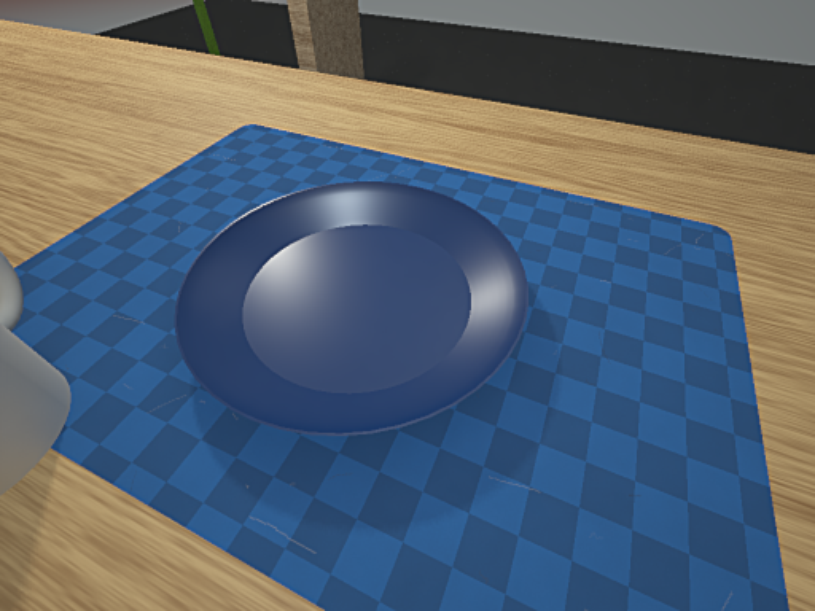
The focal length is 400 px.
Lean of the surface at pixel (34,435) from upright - 0 degrees
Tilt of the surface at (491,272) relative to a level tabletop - 30 degrees
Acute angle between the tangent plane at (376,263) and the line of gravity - 90 degrees
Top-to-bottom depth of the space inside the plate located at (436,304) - 1.9 centimetres
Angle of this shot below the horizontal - 48 degrees
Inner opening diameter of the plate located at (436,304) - 20.9 centimetres
